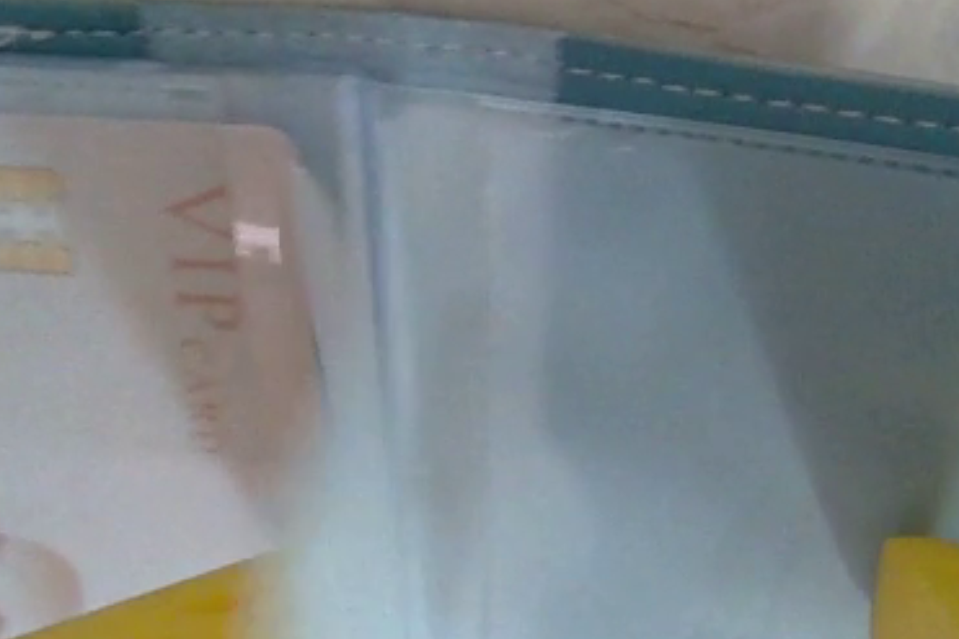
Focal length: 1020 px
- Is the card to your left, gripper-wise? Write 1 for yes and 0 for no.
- 1
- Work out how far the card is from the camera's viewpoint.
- around 11 centimeters
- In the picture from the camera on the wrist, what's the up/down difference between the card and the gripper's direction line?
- up: 1 centimeter
